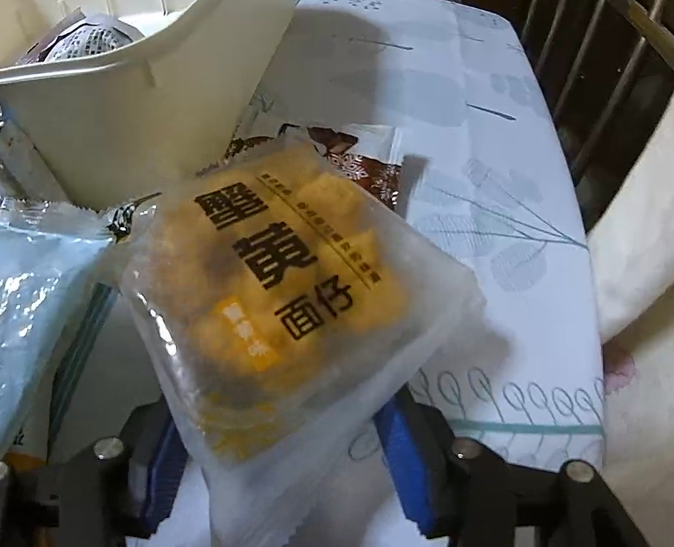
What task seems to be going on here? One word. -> Sorting
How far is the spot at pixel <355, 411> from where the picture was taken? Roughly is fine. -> Somewhere near 9 cm.
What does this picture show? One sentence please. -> A gripper with blue-lined jaws is at a clear packet of yellow-orange snack pieces with Chinese text, above a table with a patterned white cloth.
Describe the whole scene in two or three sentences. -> A table is covered with a white cloth printed with pale leaves and a green line near the edge. A cream plastic bin sits at the upper left, with several wrapped packets around it, including a light blue one at the left. In front, black gripper jaws with blue pads are on either side of a translucent packet of yellow-orange pieces.
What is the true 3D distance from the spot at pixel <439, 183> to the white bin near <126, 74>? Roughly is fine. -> Around 15 cm.
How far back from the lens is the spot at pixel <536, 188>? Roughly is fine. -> Maybe 20 cm.
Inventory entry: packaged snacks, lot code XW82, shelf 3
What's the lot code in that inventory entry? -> The lot code is XW82.
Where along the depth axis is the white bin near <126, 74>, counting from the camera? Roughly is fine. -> I'd say 10 cm.
